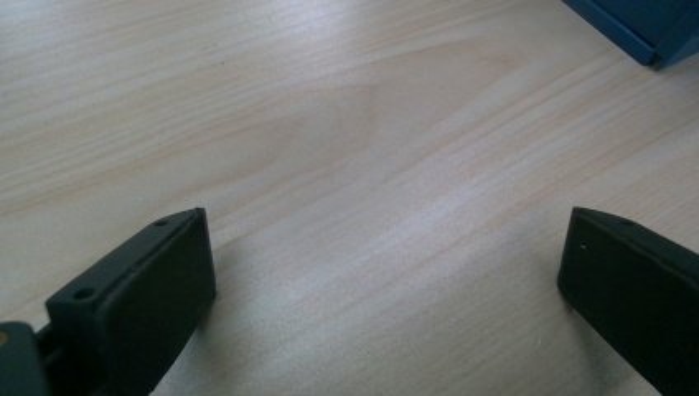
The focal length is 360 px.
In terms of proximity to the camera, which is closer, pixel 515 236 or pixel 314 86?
pixel 515 236

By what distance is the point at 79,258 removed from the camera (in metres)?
0.10

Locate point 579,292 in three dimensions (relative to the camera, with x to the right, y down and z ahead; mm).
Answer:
(51, 21, 79)

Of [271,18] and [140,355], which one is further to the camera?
[271,18]

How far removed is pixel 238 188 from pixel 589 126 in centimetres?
12.0

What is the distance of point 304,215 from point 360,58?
0.225 feet

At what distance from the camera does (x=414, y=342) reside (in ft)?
0.30

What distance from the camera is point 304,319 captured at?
0.09 meters

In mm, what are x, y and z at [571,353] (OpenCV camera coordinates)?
(56, 39, 90)

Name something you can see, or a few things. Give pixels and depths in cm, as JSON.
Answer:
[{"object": "rack", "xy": [650, 28], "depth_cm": 12.8}]

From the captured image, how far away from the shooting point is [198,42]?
14.2 cm

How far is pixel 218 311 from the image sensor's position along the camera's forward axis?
3.74 inches

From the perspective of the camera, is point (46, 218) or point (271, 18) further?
point (271, 18)

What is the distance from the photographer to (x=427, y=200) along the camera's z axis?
0.361ft

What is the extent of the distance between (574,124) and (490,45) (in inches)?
1.77

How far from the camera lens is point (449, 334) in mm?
92

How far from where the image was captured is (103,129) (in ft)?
0.40

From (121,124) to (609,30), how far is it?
0.19 metres
